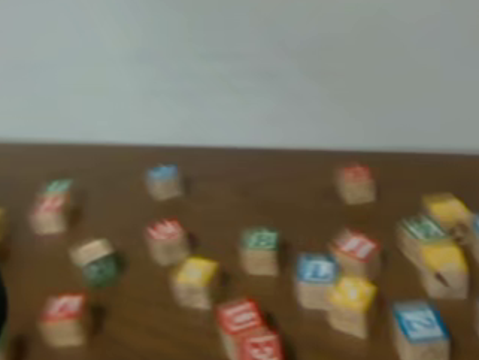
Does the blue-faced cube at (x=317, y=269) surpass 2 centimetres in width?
yes
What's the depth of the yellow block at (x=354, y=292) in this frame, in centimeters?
approx. 37.0 centimetres
